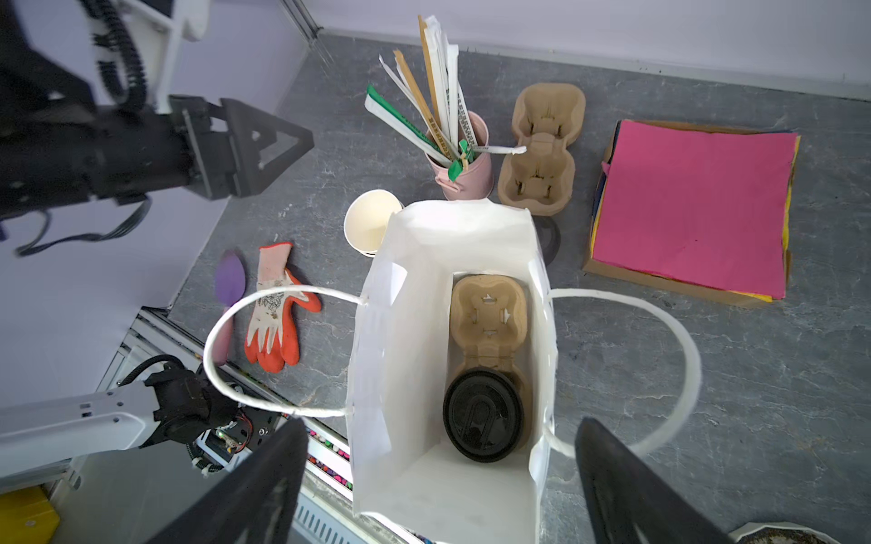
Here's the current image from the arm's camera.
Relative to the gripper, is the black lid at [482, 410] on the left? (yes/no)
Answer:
no
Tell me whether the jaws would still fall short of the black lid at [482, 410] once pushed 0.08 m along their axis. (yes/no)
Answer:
yes
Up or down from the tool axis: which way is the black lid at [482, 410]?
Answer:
down
